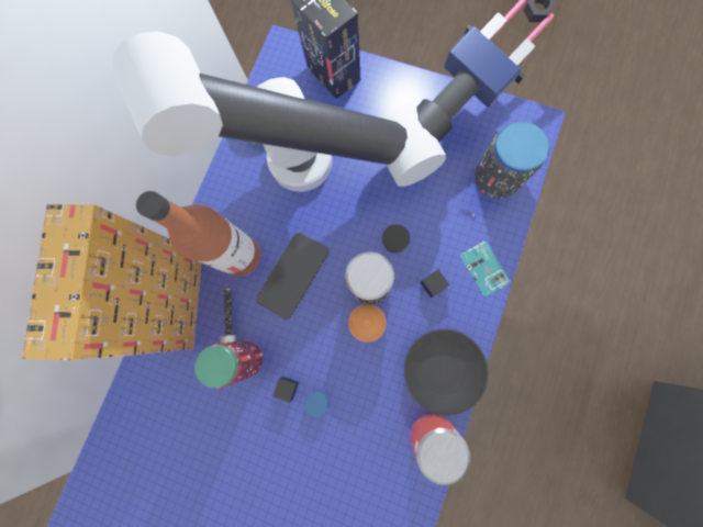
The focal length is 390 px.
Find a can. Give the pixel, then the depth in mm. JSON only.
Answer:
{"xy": [369, 278], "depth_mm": 597}

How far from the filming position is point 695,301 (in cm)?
139.2

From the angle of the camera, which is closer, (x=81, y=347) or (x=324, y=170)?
(x=81, y=347)

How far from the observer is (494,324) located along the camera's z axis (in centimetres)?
68.2

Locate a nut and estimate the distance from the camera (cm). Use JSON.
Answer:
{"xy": [538, 14], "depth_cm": 62.8}

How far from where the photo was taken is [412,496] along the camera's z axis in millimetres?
642

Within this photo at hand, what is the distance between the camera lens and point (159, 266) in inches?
23.16

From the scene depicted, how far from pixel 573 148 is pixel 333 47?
1.25 meters

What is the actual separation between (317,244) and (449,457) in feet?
1.31

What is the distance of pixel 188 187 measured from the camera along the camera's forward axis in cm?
99.3

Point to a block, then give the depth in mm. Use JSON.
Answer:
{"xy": [286, 389], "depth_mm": 653}

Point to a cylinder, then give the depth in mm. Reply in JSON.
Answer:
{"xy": [316, 403], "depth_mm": 652}

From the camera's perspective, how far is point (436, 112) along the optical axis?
0.62 metres

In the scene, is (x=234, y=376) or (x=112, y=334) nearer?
(x=112, y=334)

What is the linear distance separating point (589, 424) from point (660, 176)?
95.2 cm

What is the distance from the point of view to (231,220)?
2.432ft

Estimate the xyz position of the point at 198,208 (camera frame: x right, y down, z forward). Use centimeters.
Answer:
(-20.4, -7.4, 52.4)

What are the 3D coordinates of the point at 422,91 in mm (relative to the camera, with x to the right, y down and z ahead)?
(138, -334, 764)

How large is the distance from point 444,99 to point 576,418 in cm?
123.9

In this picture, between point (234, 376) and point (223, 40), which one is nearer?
point (234, 376)

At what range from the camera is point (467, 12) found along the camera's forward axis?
1.64 m
